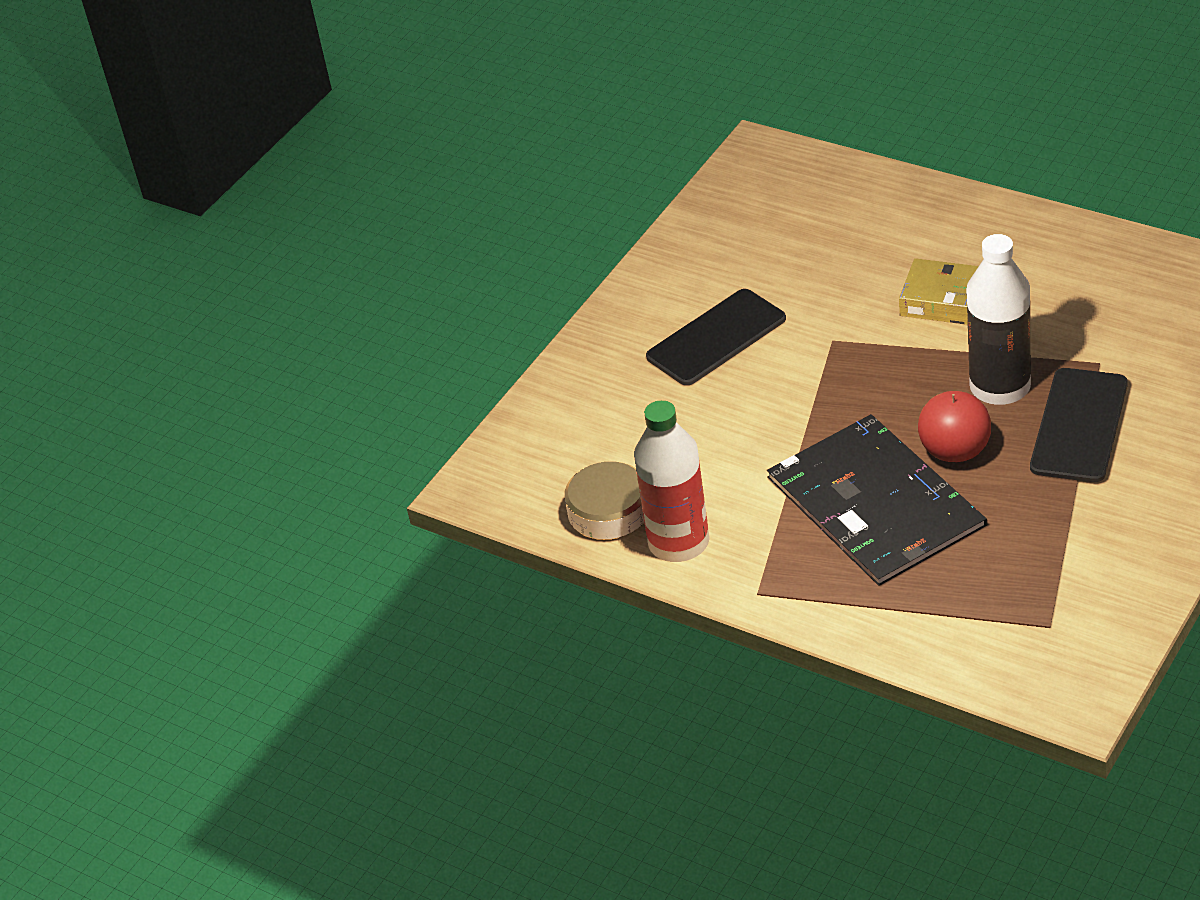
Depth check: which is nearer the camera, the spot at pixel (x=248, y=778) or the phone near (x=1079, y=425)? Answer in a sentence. It looks like the phone near (x=1079, y=425) is nearer.
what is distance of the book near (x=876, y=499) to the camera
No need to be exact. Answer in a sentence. Its depth is about 2.6 metres.
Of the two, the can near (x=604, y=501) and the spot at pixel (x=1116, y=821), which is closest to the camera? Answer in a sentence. It looks like the can near (x=604, y=501) is nearer.
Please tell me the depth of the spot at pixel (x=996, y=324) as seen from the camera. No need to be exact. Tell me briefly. 2.6 metres or so.
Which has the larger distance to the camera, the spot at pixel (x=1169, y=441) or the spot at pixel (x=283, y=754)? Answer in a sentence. The more distant is the spot at pixel (x=283, y=754).
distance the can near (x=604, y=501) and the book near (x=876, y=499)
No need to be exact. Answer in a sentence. It's about 0.3 metres.
